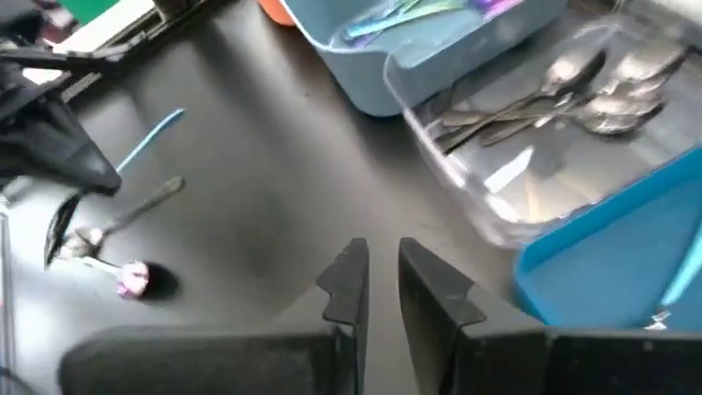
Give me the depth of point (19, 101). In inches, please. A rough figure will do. 9 in.
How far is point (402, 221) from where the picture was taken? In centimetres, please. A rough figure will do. 33 cm.
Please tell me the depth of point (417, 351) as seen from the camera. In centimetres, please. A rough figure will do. 9 cm.
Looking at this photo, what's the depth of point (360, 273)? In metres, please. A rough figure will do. 0.08 m.
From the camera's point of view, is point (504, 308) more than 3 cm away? Yes.
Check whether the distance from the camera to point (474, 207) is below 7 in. No.
